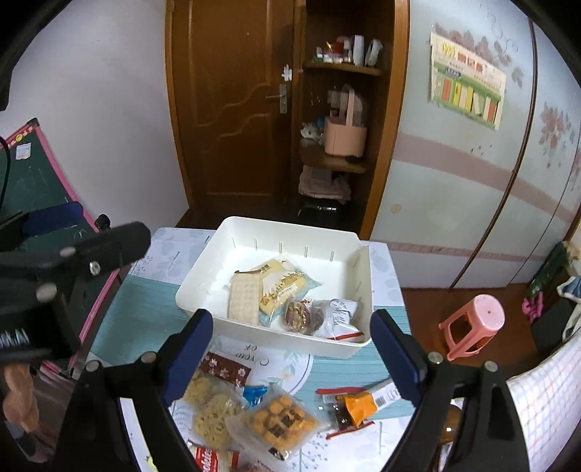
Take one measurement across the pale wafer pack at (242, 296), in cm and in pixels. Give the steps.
True size ≈ 5.6 cm
Edge pixels: (229, 295), (259, 298)
Size in pixels = sqrt((259 - 229)^2 + (298 - 295)^2) = 30 px
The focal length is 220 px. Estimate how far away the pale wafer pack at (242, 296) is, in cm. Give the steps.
Depth = focal length * true size / size in pixels = 220 * 5.6 / 30 = 41.1 cm
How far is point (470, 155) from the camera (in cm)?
65.1
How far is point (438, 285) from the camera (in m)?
1.228
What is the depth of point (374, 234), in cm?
100.4
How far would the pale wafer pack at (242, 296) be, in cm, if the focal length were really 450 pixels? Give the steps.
Depth = focal length * true size / size in pixels = 450 * 5.6 / 30 = 84.0 cm
